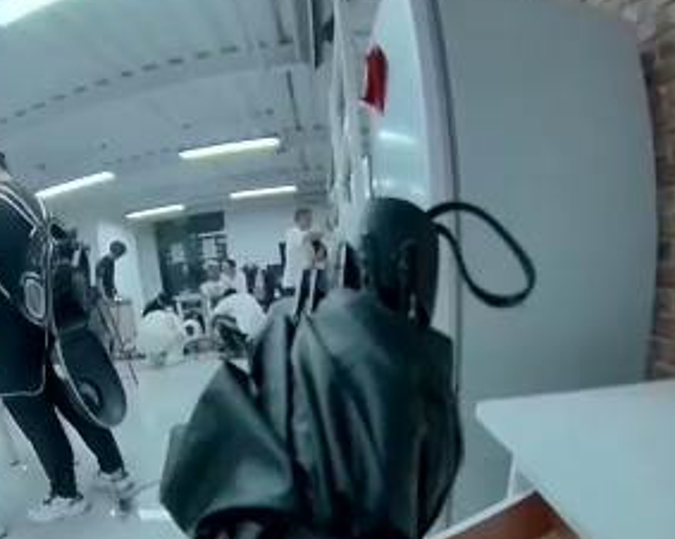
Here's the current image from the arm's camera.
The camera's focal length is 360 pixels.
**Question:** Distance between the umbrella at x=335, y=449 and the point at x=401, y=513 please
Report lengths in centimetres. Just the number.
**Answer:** 2.2

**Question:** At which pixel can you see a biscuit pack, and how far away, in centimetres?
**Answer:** not in the image

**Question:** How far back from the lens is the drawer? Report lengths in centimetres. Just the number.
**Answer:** 40.7

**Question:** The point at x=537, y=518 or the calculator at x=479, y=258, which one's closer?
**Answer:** no calculator visible

